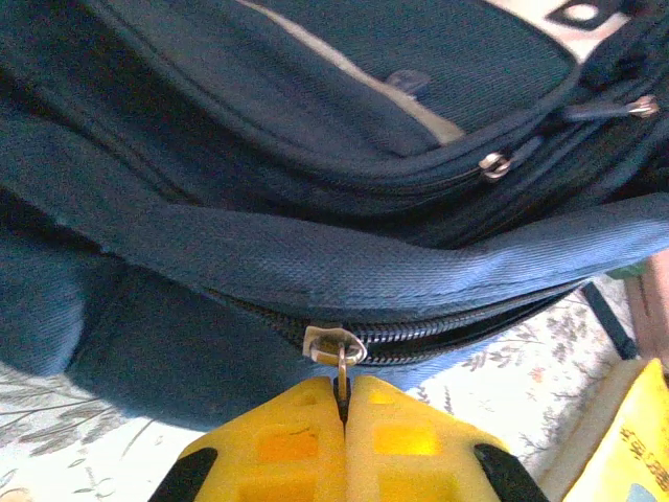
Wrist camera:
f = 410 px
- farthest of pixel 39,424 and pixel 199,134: Pixel 39,424
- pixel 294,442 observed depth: 7.2 centimeters
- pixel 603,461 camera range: 26.1 centimeters
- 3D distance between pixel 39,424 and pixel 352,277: 15.1 centimeters
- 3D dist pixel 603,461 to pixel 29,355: 32.1 centimeters
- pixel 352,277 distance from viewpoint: 8.8 centimeters
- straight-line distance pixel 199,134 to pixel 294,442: 10.3 centimeters
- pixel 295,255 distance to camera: 9.2 centimeters
